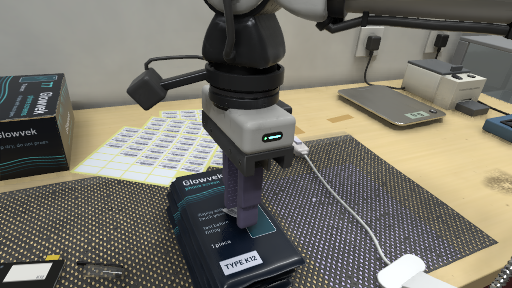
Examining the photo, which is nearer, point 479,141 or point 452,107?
point 479,141

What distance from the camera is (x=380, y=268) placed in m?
0.38

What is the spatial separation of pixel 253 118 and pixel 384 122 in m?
0.58

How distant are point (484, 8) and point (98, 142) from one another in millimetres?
582

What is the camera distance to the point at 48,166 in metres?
0.49

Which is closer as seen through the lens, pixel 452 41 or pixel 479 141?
pixel 479 141

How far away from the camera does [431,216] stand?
1.545 feet

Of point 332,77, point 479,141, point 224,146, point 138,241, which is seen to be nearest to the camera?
point 224,146

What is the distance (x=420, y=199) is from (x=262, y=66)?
382mm

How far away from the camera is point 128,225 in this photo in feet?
1.37

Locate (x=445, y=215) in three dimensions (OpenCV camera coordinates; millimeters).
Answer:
(275, 104, 475)

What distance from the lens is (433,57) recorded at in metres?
1.09

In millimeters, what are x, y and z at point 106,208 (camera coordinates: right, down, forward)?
(-201, 87, 440)

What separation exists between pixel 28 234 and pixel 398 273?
43.8 cm

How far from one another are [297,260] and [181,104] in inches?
21.02

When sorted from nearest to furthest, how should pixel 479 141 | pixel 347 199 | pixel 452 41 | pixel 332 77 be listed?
pixel 347 199
pixel 479 141
pixel 332 77
pixel 452 41

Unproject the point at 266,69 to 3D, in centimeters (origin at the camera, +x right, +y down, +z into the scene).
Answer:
(0.9, -6.1, 26.7)

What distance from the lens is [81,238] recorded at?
0.39m

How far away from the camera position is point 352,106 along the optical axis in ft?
2.70

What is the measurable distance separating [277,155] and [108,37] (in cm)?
56.3

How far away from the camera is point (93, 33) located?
660 mm

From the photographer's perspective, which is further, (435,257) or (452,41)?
(452,41)

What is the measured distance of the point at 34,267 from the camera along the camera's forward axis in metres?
0.35
